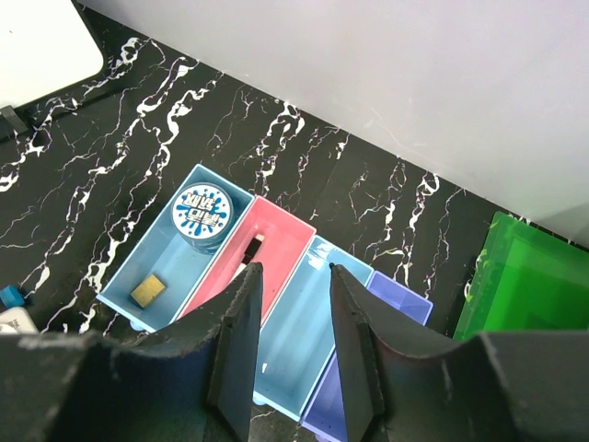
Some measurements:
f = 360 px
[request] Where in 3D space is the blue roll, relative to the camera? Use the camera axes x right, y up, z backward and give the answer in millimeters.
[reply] [-98, 16, -372]
